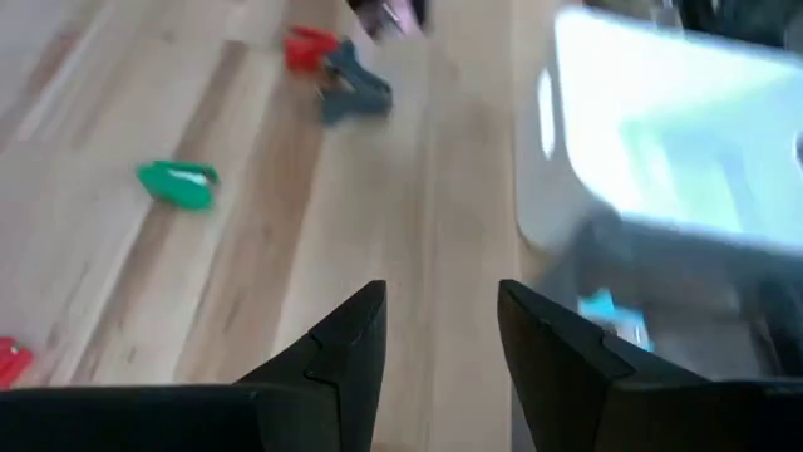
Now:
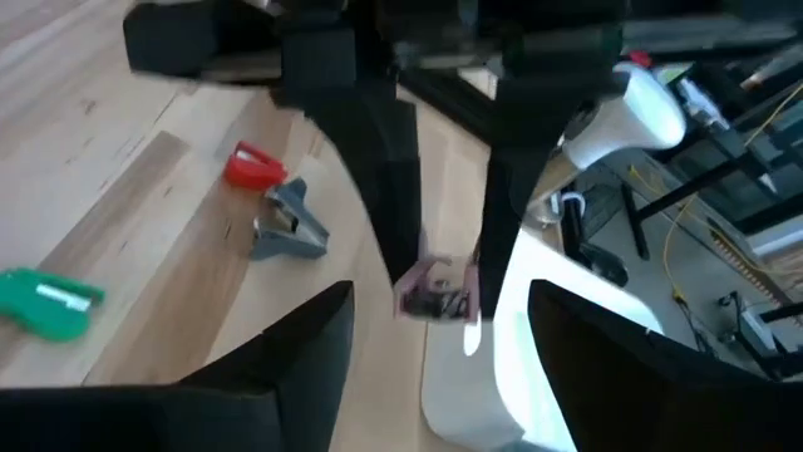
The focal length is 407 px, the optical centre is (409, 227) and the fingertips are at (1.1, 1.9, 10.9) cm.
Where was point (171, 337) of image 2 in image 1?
[275, 198]
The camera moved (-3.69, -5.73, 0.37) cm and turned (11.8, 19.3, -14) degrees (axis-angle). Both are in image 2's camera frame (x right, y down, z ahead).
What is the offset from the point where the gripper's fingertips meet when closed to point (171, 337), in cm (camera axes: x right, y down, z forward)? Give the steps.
Same point in image 1: (275, 198)
Lens distortion: small
Corrected for the turn = (275, 198) rotated by (-11.8, -19.3, 14) degrees = (101, 228)
Disparity in y = 228 - 337 = -109 px
Pixels from centre = 228 - 227 = 1 px
Depth = (focal length · move down - pixels from centre · move ahead) / disparity = (407 · (-5.73) - 1 · 0.37) / (-109) = (-2332.11 - 0.37) / (-109) = -2332.48 / (-109) = 21.4 cm
Right of the camera ≈ -12.7 cm
Down from the camera ≈ 5.9 cm
Offset = (right, down, depth) - fingertips = (-12.7, 5.9, 21.4) - (1.1, 1.9, 10.9) = (-13.8, 4.0, 10.5) cm
If I closed now, would that point be between the fingertips? no
